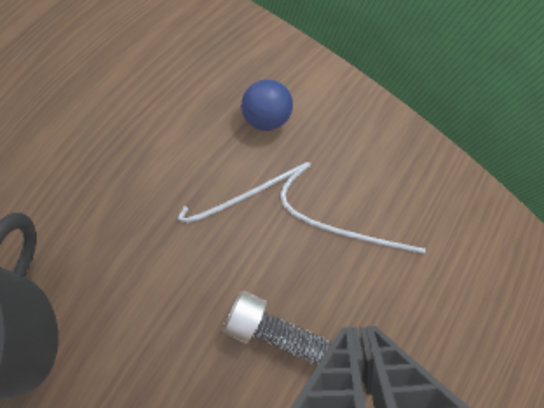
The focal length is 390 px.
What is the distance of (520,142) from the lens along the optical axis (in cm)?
58.8

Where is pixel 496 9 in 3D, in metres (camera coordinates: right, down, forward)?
(0.300, -0.286, 0.446)

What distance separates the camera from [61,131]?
0.287 meters

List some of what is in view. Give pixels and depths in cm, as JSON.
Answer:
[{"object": "bolt", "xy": [272, 330], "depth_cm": 24.1}, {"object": "ball", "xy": [267, 105], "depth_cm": 27.8}]

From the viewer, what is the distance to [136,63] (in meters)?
0.317

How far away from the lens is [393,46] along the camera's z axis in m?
0.624

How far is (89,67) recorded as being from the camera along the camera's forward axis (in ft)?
1.016

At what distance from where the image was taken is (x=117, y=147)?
290 mm

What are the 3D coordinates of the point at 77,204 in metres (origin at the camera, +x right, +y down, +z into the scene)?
(-0.145, -0.002, 0.271)

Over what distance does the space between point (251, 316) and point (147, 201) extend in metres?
0.115

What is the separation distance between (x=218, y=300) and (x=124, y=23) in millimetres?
266

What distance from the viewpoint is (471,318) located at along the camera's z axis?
286 mm

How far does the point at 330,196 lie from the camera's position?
0.302m

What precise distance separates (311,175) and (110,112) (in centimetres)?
17.1
